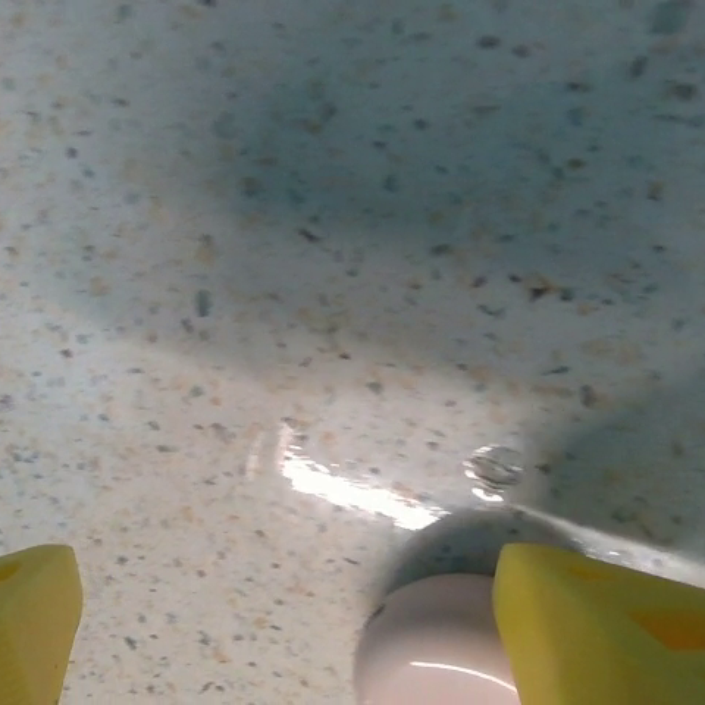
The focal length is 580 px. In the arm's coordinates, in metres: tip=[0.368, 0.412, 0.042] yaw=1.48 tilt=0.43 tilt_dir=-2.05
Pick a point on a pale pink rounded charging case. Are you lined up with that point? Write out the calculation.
Pale pink rounded charging case: at (429, 649)
Where the gripper would land: (338, 490)
Offset right in the image ≈ 0.023 m
Offset up in the image ≈ -0.019 m
Image right, in the arm's axes = (cos(yaw), sin(yaw)) = (cos(1.48), sin(1.48)) = (0.091, 0.996)
Image up, in the arm's axes = (-sin(yaw), cos(yaw)) = (-0.996, 0.091)
Move = offset right × image right + offset up × image up = 0.023 × (0.091, 0.996) + (-0.019) × (-0.996, 0.091) = (0.021, 0.021) m
Goal = tip + move = (0.368, 0.412) + (0.021, 0.021) = (0.389, 0.433) m
Distance to move = √(0.021² + 0.021²) = 0.030 m
Lined up (within 0.02 m)? 0.030 ≥ 0.02, so no
